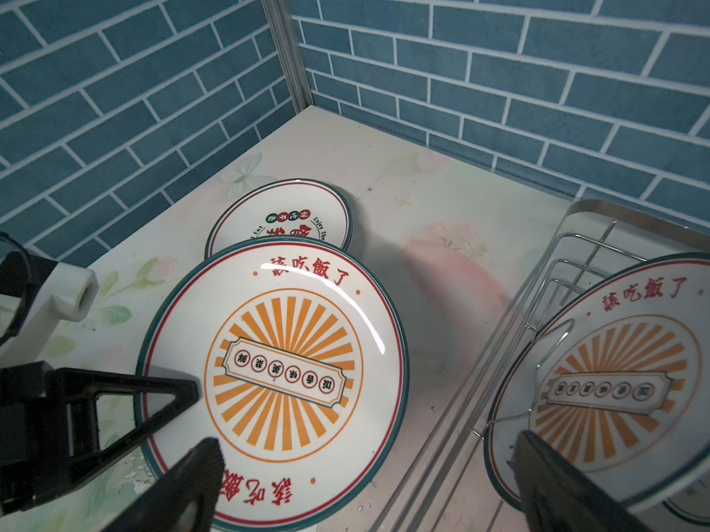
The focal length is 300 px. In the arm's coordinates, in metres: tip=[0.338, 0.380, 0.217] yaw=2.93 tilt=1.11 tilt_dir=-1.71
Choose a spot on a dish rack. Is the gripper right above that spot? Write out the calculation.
Dish rack: at (437, 508)
Spot straight below the gripper: (394, 493)
Error right in the picture ≈ 0.035 m
Error up in the picture ≈ -0.011 m
Picture right, in the arm's axes = (cos(yaw), sin(yaw)) = (cos(2.93), sin(2.93)) = (-0.978, 0.210)
Picture up, in the arm's axes = (-sin(yaw), cos(yaw)) = (-0.210, -0.978)
Move = error right × picture right + error up × picture up = 0.035 × (-0.978, 0.210) + (-0.011) × (-0.210, -0.978) = (-0.032, 0.018) m
New position = tip + move = (0.338, 0.380) + (-0.032, 0.018) = (0.306, 0.398) m
Distance to move = √((-0.032)² + 0.018²) = 0.037 m
Lined up (within 0.02 m)? 0.037 ≥ 0.02, so no
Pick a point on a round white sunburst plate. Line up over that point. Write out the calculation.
Round white sunburst plate: at (278, 322)
Spot straight below the gripper: (394, 493)
Error right in the picture ≈ -0.079 m
Error up in the picture ≈ 0.101 m
Picture right, in the arm's axes = (cos(yaw), sin(yaw)) = (cos(2.93), sin(2.93)) = (-0.978, 0.210)
Picture up, in the arm's axes = (-sin(yaw), cos(yaw)) = (-0.210, -0.978)
Move = error right × picture right + error up × picture up = -0.079 × (-0.978, 0.210) + 0.101 × (-0.210, -0.978) = (0.056, -0.115) m
New position = tip + move = (0.338, 0.380) + (0.056, -0.115) = (0.394, 0.265) m
Distance to move = √(0.056² + (-0.115)²) = 0.128 m
Lined up before moving (within 0.02 m)? 0.128 ≥ 0.02, so no
